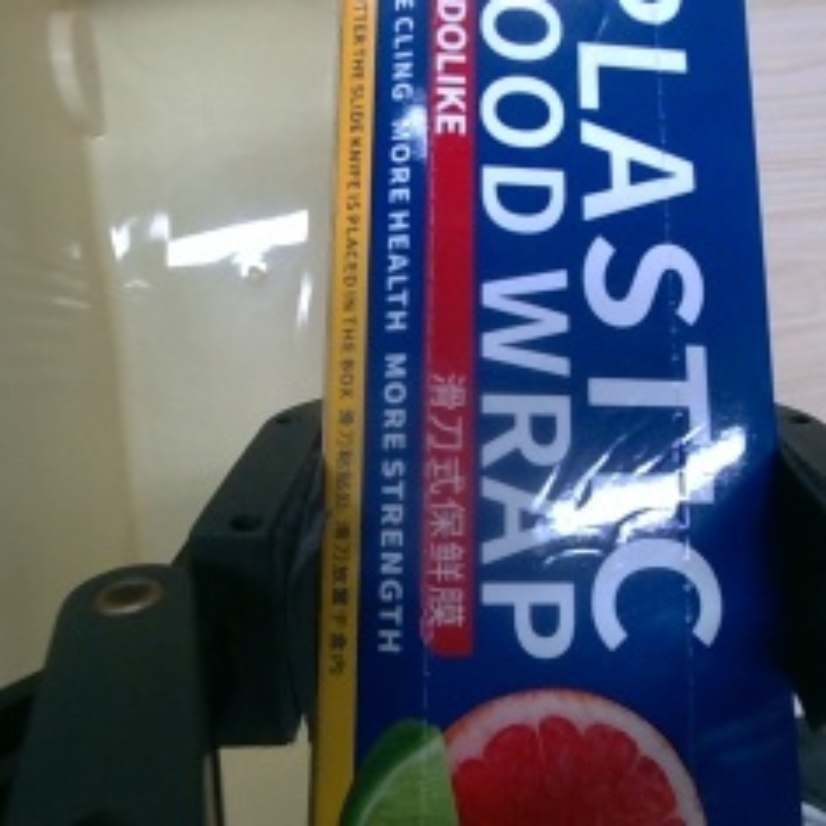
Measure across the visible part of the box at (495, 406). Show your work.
Physical span ≈ 5.4 cm
Edges: (327, 406), (771, 406)
Span in the image = 771 − 327 = 444 px
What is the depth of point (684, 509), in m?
0.089
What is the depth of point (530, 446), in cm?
8.9
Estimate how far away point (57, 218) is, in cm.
30.9
